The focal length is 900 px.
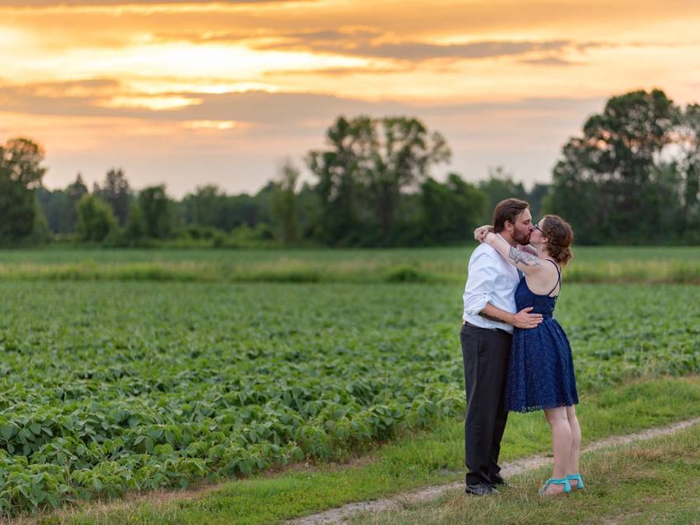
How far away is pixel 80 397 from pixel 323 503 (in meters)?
4.94

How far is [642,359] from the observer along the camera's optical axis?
15.8 meters

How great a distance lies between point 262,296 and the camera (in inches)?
1403

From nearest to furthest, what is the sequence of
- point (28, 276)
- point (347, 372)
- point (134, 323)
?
point (347, 372), point (134, 323), point (28, 276)

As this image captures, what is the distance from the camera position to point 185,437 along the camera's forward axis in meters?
9.71

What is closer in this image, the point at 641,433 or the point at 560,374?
the point at 560,374

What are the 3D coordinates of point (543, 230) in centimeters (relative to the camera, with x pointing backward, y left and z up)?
(-772, -167, 27)

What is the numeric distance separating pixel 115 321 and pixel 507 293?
1814cm

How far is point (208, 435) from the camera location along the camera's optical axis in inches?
387

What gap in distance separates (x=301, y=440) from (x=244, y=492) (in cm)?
180

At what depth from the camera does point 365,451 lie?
1039cm

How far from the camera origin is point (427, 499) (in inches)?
320

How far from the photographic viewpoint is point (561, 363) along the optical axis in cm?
782

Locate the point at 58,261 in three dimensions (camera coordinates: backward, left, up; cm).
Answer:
(-7567, 2448, 10)

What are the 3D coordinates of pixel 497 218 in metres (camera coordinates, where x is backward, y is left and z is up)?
(-7.77, -1.28, 0.38)

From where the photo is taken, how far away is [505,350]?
26.1ft

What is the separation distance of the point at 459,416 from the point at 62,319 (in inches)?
599

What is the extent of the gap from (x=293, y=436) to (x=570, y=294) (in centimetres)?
2472

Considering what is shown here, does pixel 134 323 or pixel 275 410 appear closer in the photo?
pixel 275 410

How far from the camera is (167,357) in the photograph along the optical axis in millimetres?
16236

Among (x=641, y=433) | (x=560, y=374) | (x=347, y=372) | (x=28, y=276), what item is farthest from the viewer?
(x=28, y=276)

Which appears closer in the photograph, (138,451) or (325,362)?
(138,451)

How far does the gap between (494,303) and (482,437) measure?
4.11 ft
